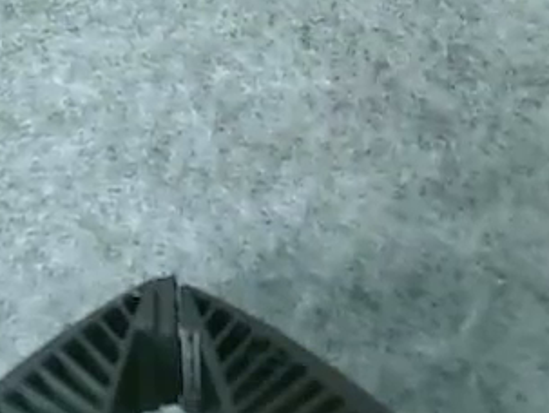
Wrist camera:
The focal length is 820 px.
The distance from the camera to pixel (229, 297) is 17 cm.
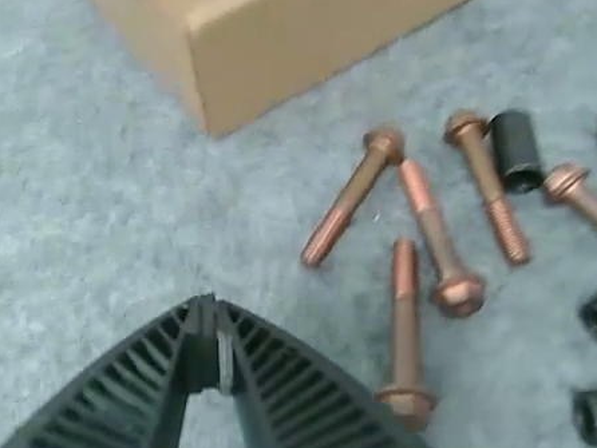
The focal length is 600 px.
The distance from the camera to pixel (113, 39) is 34 cm.
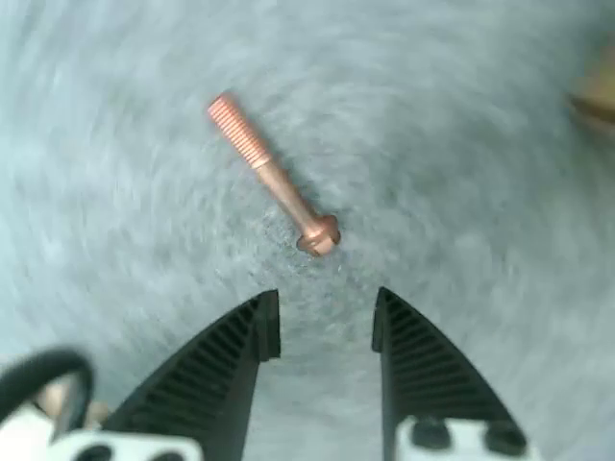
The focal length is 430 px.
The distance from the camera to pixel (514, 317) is 21 cm.
